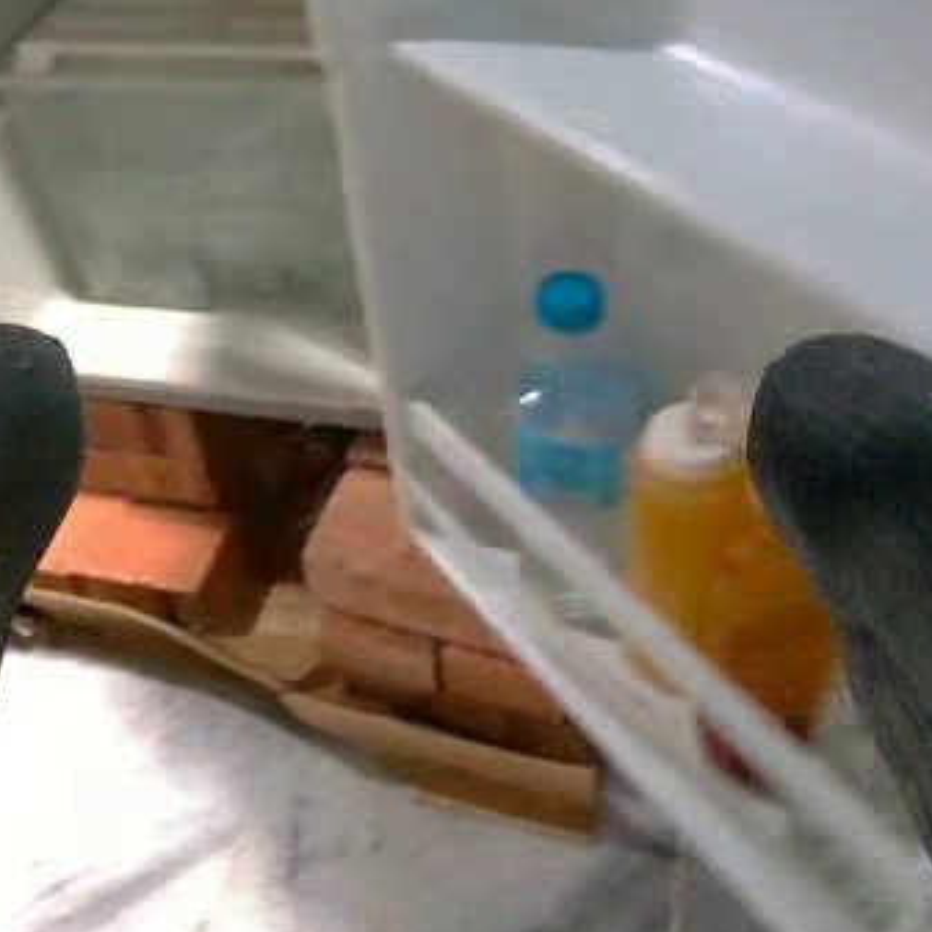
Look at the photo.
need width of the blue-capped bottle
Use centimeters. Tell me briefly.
5.8 centimetres

